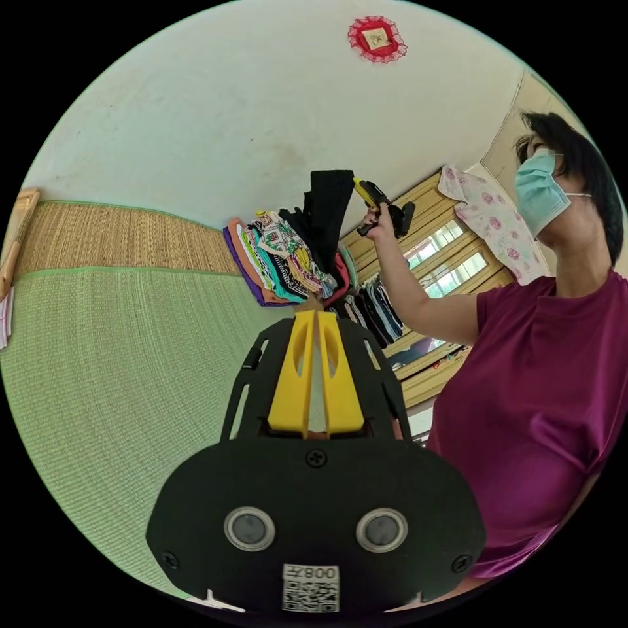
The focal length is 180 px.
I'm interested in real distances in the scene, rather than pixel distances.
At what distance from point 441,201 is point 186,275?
8.250ft

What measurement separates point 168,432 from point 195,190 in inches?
40.11

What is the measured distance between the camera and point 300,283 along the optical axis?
3.355 ft

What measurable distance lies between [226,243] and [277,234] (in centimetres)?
35.9

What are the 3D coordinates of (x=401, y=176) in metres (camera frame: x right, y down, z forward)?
(0.879, -1.488, 1.450)

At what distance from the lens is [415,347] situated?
2.18 m

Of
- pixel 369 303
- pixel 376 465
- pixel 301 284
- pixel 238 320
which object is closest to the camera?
pixel 376 465

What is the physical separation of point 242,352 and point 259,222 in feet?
2.47

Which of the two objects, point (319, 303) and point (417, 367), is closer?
point (319, 303)

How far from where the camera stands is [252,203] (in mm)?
988

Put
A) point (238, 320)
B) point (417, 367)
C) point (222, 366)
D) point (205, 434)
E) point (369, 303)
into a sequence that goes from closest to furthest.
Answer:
point (205, 434) < point (222, 366) < point (238, 320) < point (369, 303) < point (417, 367)

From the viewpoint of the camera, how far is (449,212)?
158.4 cm

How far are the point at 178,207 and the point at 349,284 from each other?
4.845 feet

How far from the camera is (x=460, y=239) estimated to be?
64.39 inches

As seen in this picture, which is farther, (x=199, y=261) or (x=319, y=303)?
(x=319, y=303)

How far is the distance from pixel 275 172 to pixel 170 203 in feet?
1.99

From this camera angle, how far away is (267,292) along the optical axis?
0.95 metres

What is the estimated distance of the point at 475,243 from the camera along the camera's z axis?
1.56m

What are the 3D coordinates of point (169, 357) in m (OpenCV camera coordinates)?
(-0.444, 0.111, 0.438)

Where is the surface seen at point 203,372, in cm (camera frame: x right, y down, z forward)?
(-36.8, 16.9, 51.6)

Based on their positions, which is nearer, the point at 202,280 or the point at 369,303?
the point at 202,280

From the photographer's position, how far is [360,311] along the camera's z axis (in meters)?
1.67

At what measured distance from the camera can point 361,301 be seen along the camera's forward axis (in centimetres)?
167.6
